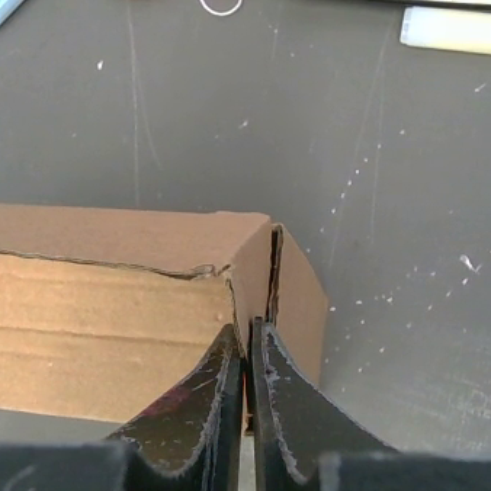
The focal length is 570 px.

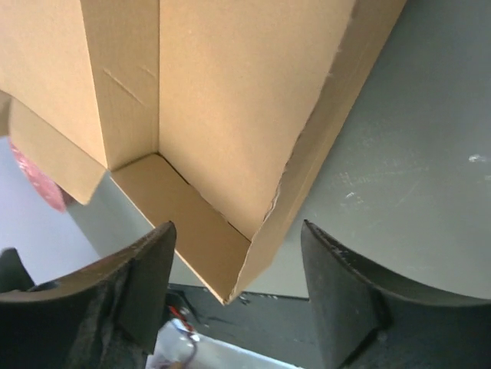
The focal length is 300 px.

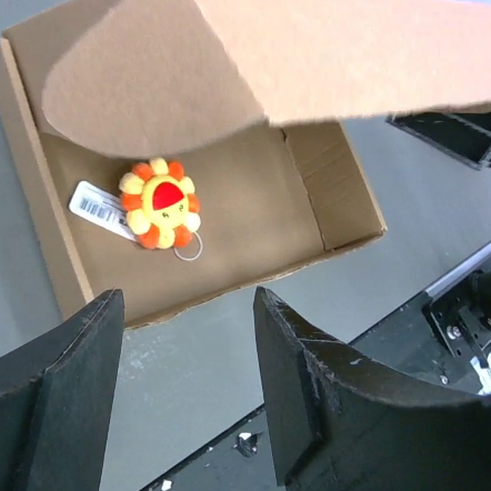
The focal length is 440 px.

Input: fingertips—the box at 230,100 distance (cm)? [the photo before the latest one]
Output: About 12.8 centimeters.
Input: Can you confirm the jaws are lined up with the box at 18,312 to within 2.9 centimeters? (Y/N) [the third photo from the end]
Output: N
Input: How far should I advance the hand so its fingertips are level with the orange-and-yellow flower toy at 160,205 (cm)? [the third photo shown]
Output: Around 14.0 centimeters forward.
